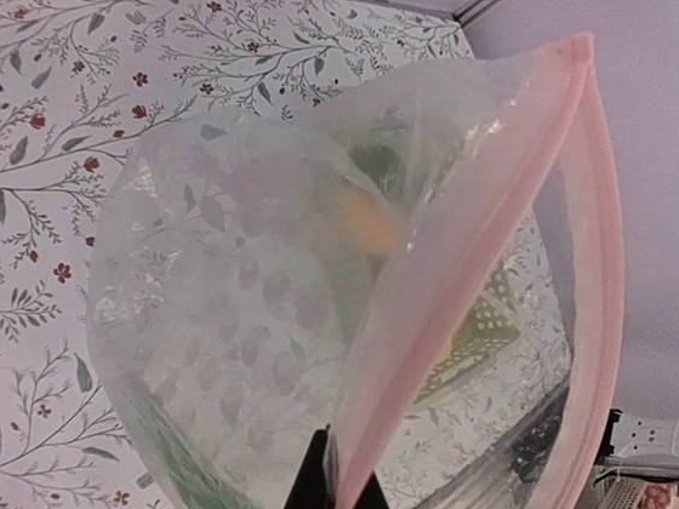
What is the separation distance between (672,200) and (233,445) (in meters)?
0.718

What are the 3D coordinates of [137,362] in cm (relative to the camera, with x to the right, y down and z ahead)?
(-17.9, 9.8, 33.1)

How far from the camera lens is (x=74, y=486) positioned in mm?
274

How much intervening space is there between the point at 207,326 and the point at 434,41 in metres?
0.588

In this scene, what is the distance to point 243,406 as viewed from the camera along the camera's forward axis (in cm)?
35.1

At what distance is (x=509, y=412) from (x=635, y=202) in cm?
41.0

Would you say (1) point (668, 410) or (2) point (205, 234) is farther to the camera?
(1) point (668, 410)

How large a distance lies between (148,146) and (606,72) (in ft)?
2.298

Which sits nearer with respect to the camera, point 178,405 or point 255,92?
point 178,405

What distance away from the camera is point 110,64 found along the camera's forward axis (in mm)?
355

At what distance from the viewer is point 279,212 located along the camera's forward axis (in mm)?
412

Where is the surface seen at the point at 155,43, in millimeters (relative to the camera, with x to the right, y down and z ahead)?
(-203, -232, 384)

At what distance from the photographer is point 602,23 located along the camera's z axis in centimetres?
52.8

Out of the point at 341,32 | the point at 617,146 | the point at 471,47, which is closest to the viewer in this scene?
the point at 341,32

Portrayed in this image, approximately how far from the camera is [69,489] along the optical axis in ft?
0.889

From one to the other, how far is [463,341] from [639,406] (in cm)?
48.5

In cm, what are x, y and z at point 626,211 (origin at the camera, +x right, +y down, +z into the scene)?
(50.0, -6.9, 60.1)

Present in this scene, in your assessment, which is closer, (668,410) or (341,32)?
(341,32)

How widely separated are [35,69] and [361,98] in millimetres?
386

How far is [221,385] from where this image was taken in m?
0.351

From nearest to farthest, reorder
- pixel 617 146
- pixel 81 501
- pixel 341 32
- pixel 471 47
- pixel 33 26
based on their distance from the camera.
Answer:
pixel 81 501 < pixel 33 26 < pixel 341 32 < pixel 617 146 < pixel 471 47

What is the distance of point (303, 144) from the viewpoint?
449 mm

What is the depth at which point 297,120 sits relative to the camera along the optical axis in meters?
0.461
